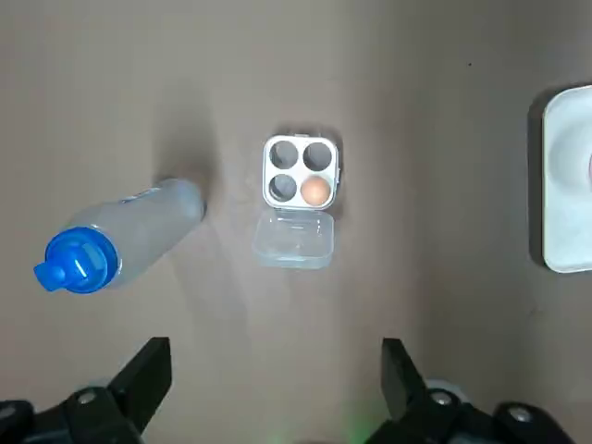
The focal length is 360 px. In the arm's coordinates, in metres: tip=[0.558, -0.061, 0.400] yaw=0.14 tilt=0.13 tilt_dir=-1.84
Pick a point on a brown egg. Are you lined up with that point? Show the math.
Brown egg: pixel (315, 190)
Where the gripper would land: (309, 201)
Offset right in the image ≈ 0.009 m
Offset up in the image ≈ 0.017 m
Image right, in the arm's axes = (cos(yaw), sin(yaw)) = (cos(0.14), sin(0.14)) = (0.990, 0.140)
Image up, in the arm's axes = (-sin(yaw), cos(yaw)) = (-0.140, 0.990)
Move = offset right × image right + offset up × image up = 0.009 × (0.990, 0.140) + 0.017 × (-0.140, 0.990) = (0.007, 0.018) m
New position = tip + move = (0.558, -0.061) + (0.007, 0.018) = (0.565, -0.043) m
Length of the move = √(0.007² + 0.018²) = 0.019 m
Lined up (within 0.02 m)? 0.019 < 0.02, so yes
